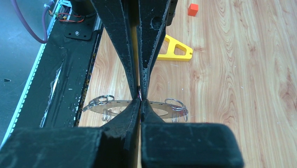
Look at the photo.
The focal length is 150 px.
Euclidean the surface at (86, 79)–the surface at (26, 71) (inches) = 5.5
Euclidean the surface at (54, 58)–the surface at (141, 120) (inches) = 14.7
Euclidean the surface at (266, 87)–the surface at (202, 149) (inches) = 20.4
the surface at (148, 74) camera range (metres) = 0.130
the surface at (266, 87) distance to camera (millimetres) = 429
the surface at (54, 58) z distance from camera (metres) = 0.376
